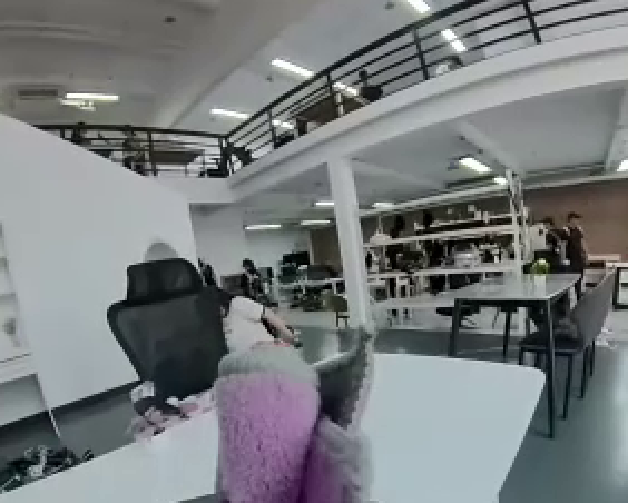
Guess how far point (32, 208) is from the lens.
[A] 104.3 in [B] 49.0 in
A
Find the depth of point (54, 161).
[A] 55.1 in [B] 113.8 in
B
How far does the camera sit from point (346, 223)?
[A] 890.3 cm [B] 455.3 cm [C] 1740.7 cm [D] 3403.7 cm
B
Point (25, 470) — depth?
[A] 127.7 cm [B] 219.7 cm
A
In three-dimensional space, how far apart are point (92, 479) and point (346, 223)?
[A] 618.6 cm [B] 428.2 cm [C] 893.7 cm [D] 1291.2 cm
B
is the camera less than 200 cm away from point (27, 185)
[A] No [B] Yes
A
